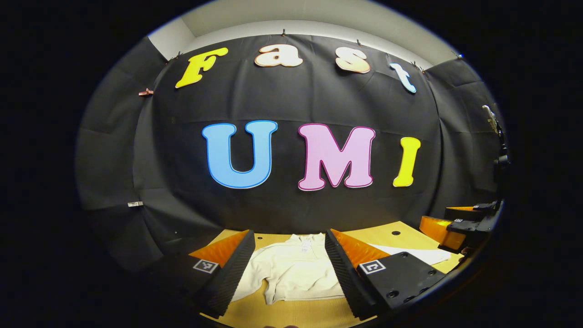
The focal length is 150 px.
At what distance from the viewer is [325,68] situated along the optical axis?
21.81 inches

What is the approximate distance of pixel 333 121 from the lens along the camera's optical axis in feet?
1.88

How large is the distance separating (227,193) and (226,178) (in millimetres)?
95

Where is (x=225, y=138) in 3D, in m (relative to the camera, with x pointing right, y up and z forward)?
(-0.279, 0.142, 0.566)

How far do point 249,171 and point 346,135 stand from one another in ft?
1.45

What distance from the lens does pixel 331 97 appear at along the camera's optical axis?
0.56 metres

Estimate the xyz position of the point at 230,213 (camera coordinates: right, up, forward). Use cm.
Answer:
(-31.1, -27.3, 67.6)

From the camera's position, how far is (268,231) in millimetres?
716

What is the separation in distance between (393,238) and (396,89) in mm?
940

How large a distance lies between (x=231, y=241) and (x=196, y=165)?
623 mm

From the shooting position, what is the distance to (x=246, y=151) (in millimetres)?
580

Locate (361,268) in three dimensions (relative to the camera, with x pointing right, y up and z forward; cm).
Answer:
(4.3, -6.9, 6.0)

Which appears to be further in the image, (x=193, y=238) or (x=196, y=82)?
(x=193, y=238)

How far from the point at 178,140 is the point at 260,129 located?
0.44m

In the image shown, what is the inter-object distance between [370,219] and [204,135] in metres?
0.96

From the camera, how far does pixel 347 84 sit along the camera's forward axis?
1.812ft

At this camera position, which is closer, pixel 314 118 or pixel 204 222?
pixel 314 118

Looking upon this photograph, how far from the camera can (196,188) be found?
2.023ft

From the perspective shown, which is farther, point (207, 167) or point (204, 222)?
point (204, 222)

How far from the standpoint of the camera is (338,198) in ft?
2.09

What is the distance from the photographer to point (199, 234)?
2.131 ft
